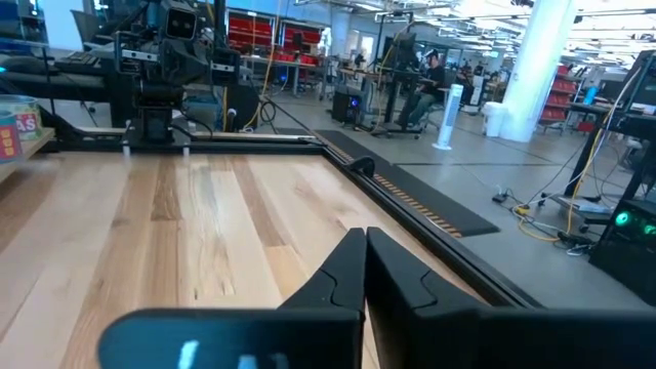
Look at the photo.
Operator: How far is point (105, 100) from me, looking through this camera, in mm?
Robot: The camera is 967 millimetres from point (105, 100).
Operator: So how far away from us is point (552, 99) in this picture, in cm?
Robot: Looks like 511 centimetres.
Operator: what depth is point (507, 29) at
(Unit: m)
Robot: Roughly 4.99 metres from the viewpoint.
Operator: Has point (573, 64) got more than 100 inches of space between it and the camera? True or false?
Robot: True
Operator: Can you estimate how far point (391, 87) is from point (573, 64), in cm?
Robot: roughly 274 centimetres
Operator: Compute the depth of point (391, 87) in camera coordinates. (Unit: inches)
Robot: 183 inches from the camera.
